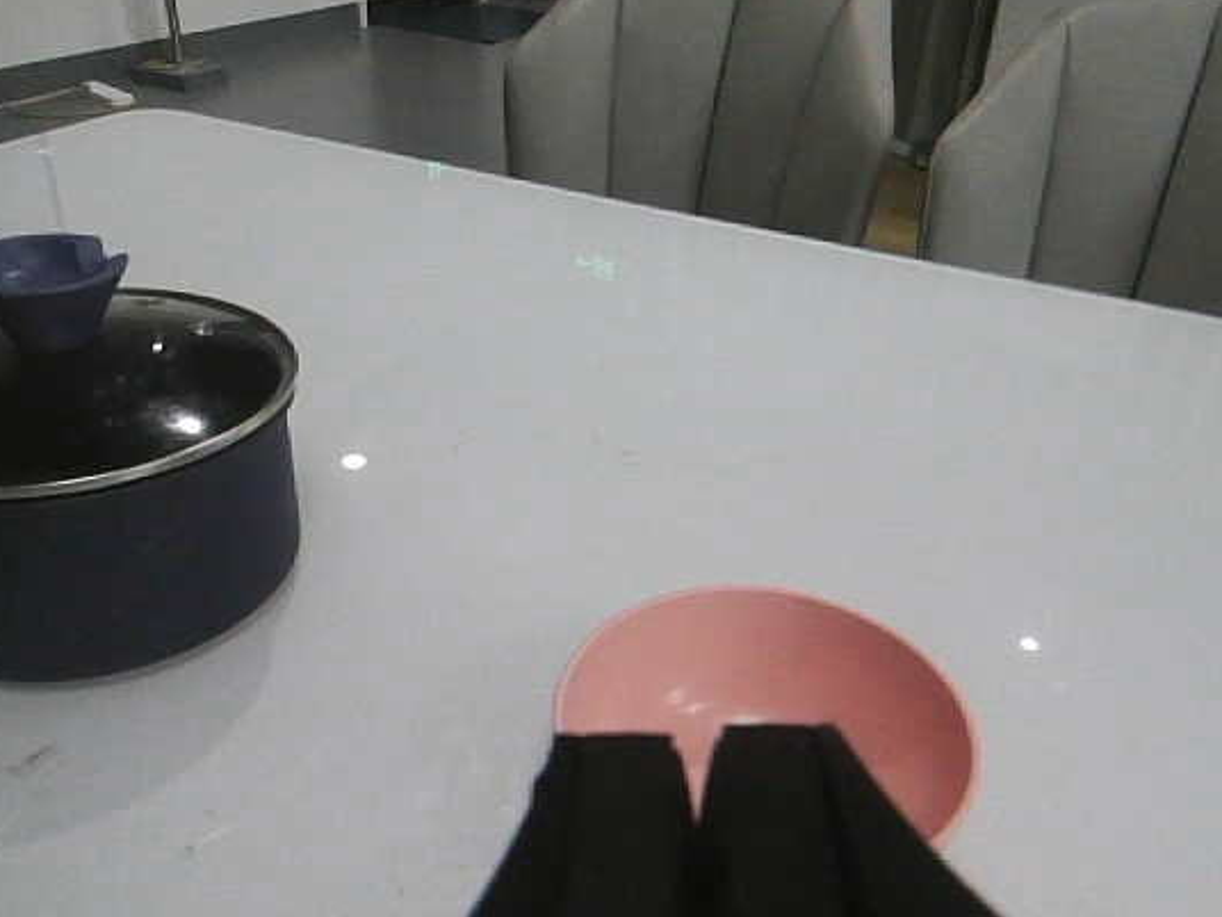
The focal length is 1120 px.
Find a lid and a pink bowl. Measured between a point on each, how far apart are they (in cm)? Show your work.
Lid: pixel (183, 375), depth ≈ 45.1 cm
Pink bowl: pixel (689, 662), depth ≈ 40.8 cm
Gap across the image ≈ 22.9 cm
Depth gap = 45.1 - 40.8 = 4.3 cm
Total distance = sqrt(gap across the image^2 + depth gap^2) = sqrt(22.9^2 + 4.3^2) = 23.3 cm
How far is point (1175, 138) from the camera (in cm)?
119.9
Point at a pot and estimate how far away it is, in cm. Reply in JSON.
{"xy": [121, 491], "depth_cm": 38.1}
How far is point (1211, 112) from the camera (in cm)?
117.7
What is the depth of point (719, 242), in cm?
88.9
